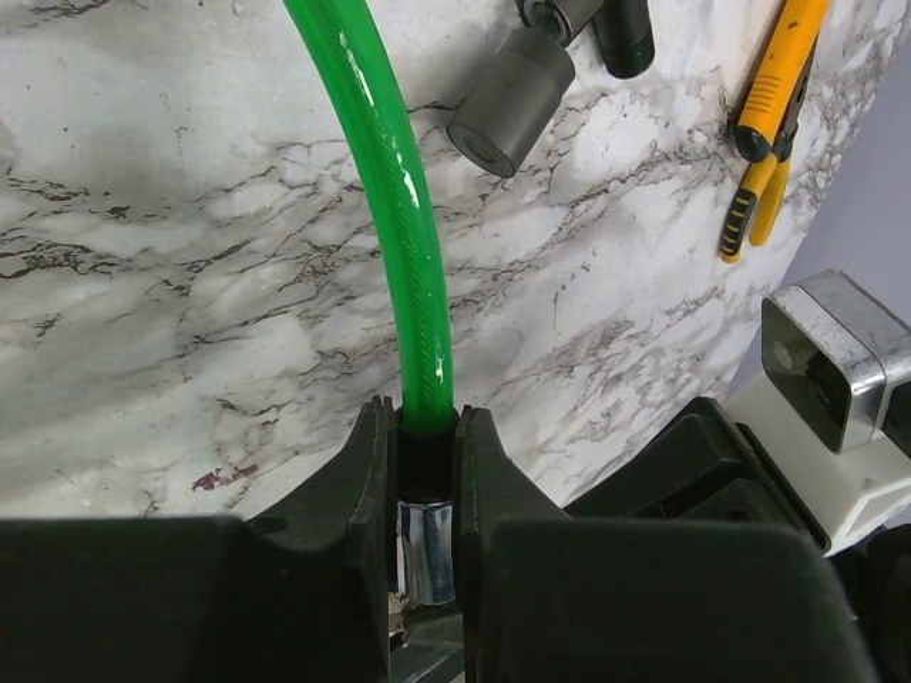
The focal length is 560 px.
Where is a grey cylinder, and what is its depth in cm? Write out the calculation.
Position in the image: (501, 120)
Opposite edges: (473, 160), (554, 43)
Apparent span = √((554 − 473)² + (160 − 43)²) = 142 px
True span ≈ 4.4 cm
Depth = focal length × true span ÷ apparent span = 560 × 4.4 ÷ 142 = 17.4 cm
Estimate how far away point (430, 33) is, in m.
0.178
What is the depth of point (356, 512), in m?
0.078
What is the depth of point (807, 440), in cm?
17.7
